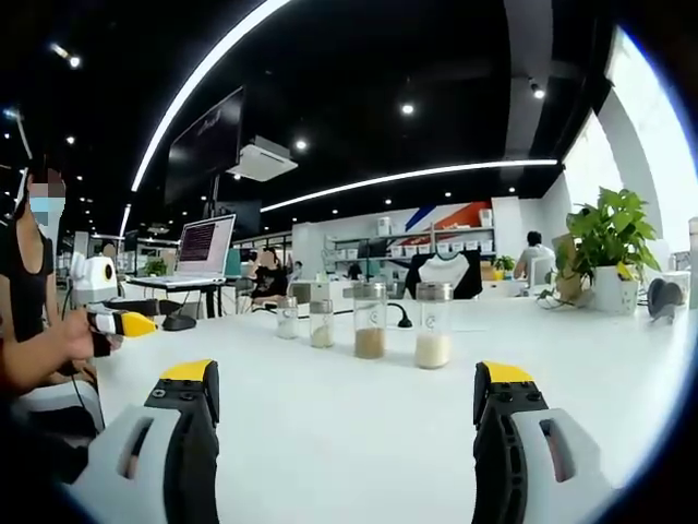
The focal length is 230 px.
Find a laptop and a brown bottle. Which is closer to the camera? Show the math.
Laptop: at (205, 246), depth ≈ 77.6 cm
Brown bottle: at (370, 323), depth ≈ 34.8 cm
Comparison: 34.8 < 77.6
Answer: brown bottle
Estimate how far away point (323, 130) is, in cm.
301.6
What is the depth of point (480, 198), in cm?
450.1
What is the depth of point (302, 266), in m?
5.738
